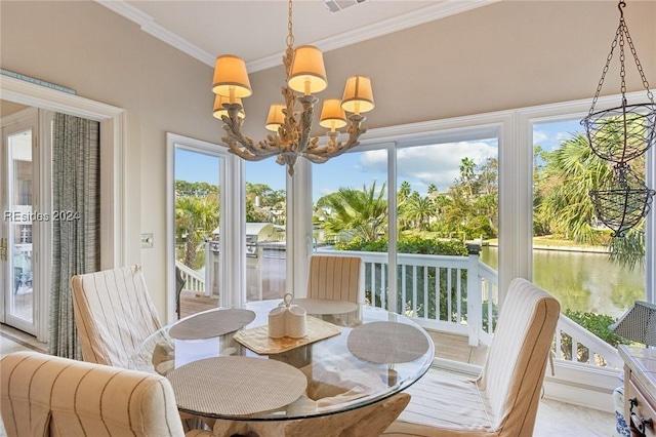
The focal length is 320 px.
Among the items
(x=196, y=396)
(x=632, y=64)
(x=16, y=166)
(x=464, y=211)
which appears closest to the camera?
(x=196, y=396)

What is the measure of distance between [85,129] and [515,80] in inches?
140

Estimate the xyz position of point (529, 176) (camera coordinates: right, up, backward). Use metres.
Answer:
(1.51, 0.31, -2.42)

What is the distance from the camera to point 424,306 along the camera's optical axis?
3.44 metres

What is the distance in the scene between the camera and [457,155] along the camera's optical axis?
116 inches

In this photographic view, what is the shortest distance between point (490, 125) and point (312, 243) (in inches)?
77.3

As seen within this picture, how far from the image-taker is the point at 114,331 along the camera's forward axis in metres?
1.68

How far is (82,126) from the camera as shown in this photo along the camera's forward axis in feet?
9.35

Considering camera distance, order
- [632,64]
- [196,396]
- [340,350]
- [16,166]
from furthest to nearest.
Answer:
[16,166]
[632,64]
[340,350]
[196,396]

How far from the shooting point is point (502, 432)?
3.94ft

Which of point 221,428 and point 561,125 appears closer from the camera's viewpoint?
point 221,428

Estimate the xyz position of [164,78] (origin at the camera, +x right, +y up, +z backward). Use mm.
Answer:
(-1541, 1319, -3035)

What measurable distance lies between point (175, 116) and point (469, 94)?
268cm

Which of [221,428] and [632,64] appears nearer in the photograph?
[221,428]

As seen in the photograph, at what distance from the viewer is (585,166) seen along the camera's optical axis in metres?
2.34

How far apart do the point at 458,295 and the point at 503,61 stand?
219 centimetres

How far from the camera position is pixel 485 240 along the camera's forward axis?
9.25 feet

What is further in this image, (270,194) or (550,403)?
(270,194)

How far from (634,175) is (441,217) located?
1366 mm

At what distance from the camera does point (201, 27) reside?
2896mm

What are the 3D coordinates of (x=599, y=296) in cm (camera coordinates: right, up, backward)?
(196, -57, -233)

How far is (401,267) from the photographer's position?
11.3ft

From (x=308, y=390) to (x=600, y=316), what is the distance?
2333mm
